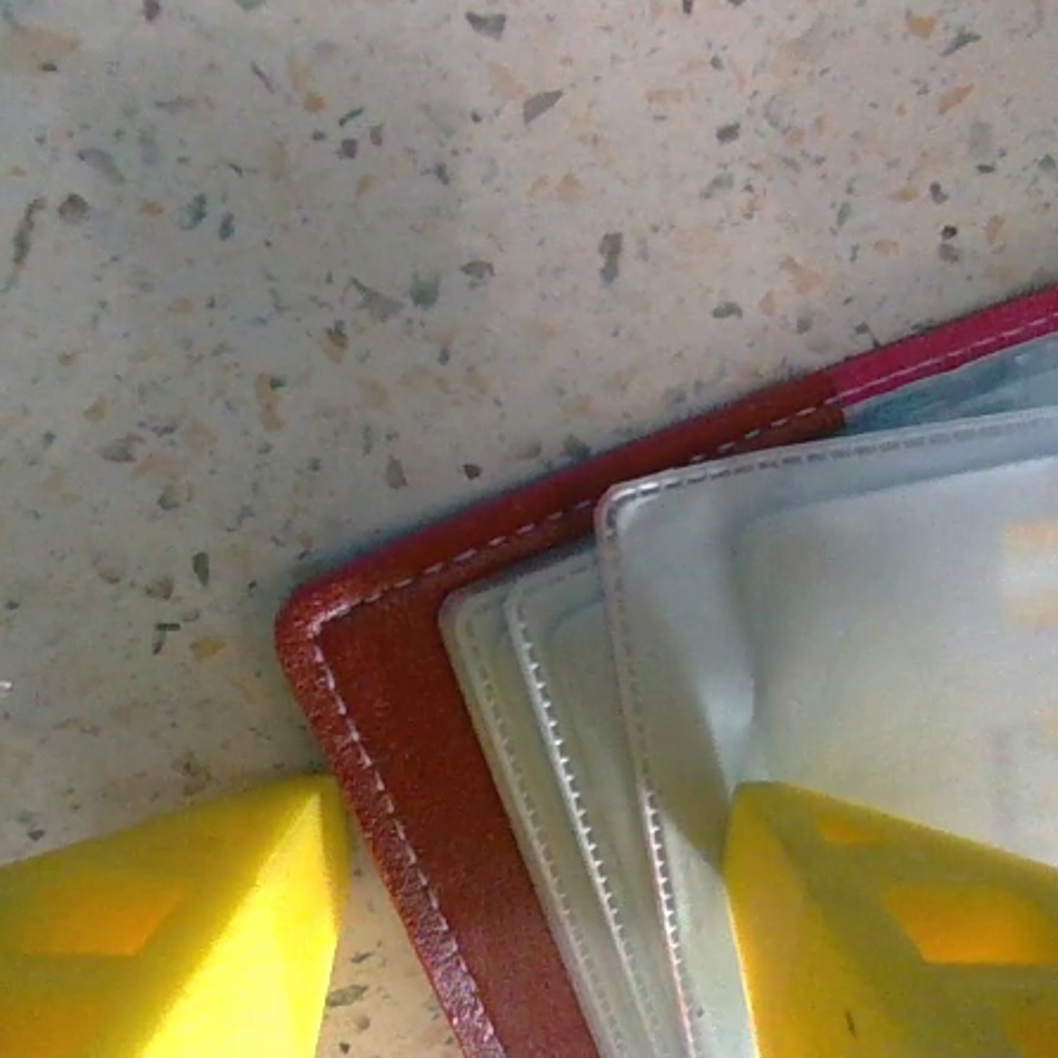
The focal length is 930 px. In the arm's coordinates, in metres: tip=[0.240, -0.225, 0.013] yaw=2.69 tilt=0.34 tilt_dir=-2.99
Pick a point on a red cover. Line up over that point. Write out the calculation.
Red cover: at (361, 644)
Going straight down, the gripper lands at: (534, 826)
Error right in the image ~ -0.016 m
Error up in the image ~ 0.022 m
Image right, in the arm's axes = (cos(yaw), sin(yaw)) = (cos(2.69), sin(2.69)) = (-0.900, 0.436)
Image up, in the arm's axes = (-sin(yaw), cos(yaw)) = (-0.436, -0.900)
Move = error right * image right + error up * image up = -0.016 * (-0.900, 0.436) + 0.022 * (-0.436, -0.900) = (0.005, -0.027) m
Target = tip + move = (0.240, -0.225) + (0.005, -0.027) = (0.245, -0.252) m
Length of the move = sqrt(0.005**2 + (-0.027)**2) = 0.027 m
Already lined up (within 0.02 m)? 0.027 >= 0.02, so no
